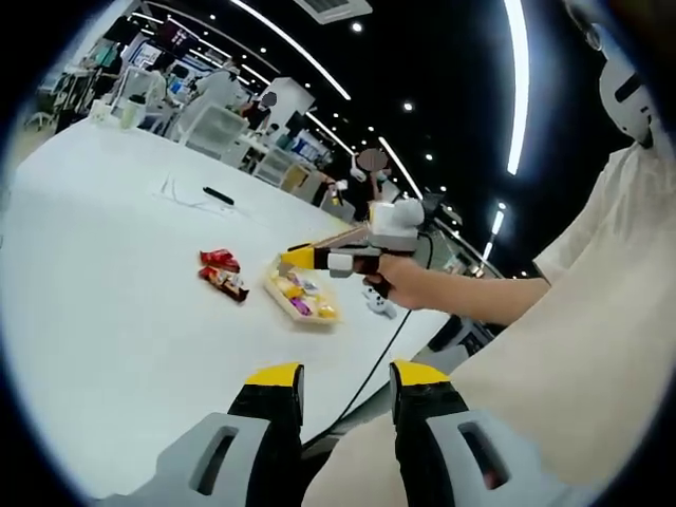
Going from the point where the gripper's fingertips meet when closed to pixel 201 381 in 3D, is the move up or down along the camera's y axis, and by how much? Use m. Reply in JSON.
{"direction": "down", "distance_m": 0.093}

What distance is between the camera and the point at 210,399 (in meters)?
0.183

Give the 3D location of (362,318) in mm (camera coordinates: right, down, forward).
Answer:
(55, 172, 627)

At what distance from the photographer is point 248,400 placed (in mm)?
67

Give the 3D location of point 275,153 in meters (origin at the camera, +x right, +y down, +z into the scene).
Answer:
(-0.973, -1.486, 2.826)

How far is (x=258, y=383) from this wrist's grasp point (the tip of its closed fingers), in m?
0.056

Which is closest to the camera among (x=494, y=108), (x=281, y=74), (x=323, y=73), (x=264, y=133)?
(x=494, y=108)

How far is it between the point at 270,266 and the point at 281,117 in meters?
5.388

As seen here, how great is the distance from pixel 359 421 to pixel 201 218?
55.0 centimetres

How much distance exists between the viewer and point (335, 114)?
15.856 feet

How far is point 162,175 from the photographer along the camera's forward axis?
45.1 centimetres

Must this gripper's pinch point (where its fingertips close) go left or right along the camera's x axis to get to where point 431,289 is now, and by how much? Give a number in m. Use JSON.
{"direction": "right", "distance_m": 0.121}

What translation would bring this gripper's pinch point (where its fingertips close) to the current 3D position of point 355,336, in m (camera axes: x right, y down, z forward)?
(0.030, 0.137, 0.393)

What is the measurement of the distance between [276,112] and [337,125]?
1565 mm

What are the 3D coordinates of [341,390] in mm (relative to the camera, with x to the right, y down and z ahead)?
(-4, 225, 337)

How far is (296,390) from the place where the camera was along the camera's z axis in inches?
3.13

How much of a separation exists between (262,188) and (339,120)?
4.935m

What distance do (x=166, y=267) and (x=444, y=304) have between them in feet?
1.402

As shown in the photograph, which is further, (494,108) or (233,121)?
(494,108)

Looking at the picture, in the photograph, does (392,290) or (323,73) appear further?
(323,73)

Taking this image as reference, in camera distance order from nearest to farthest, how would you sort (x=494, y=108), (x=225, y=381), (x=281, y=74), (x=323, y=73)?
(x=225, y=381) < (x=494, y=108) < (x=323, y=73) < (x=281, y=74)

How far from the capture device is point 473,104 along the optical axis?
2.049 metres

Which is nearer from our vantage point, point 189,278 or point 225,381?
point 225,381

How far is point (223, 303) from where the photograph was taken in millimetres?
323

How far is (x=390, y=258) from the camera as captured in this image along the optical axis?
0.959 ft

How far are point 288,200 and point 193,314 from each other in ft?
3.429

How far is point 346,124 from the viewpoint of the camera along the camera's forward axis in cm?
485.7
